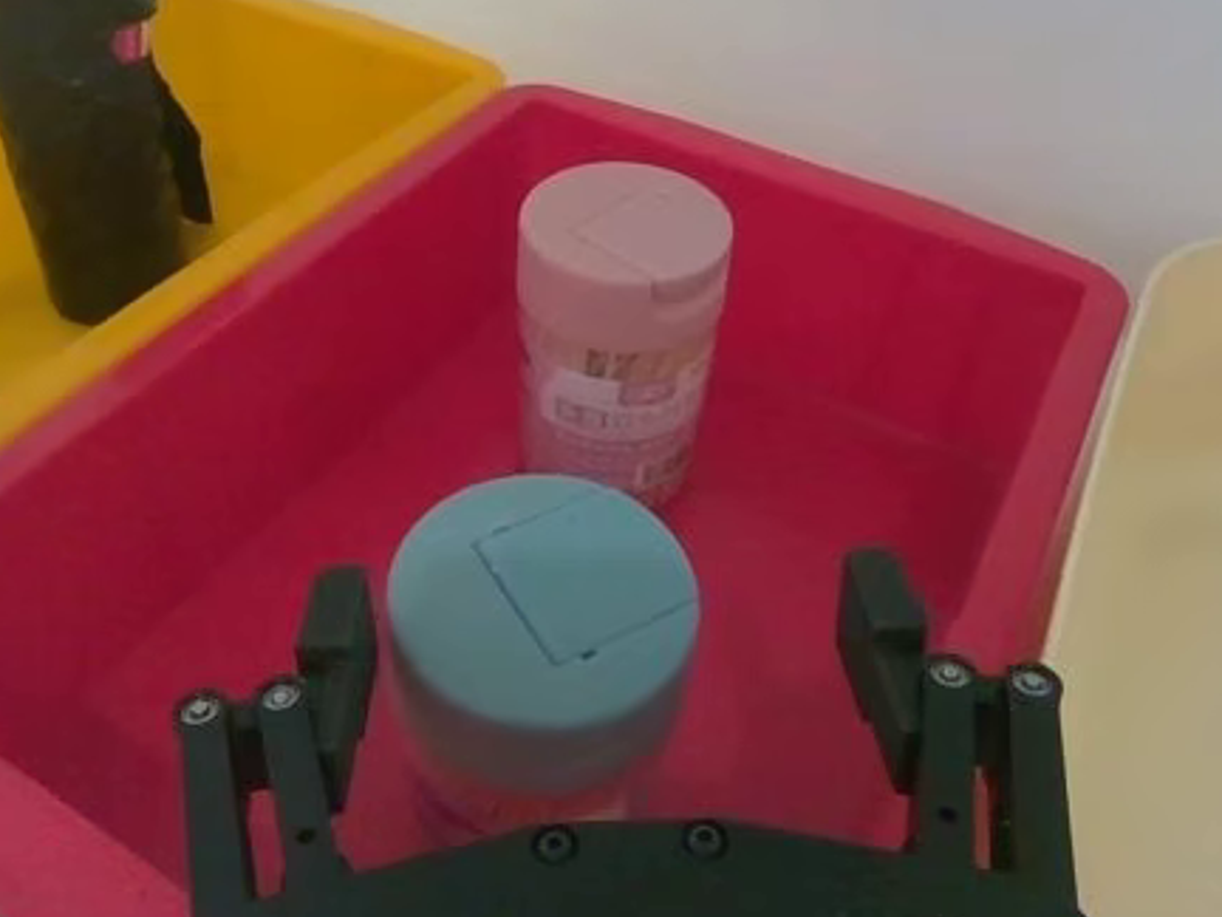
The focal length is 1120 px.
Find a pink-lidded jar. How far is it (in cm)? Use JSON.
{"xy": [623, 241], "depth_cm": 25.2}
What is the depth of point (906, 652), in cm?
15.7
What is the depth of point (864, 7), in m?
0.369
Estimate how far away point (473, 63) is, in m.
0.346
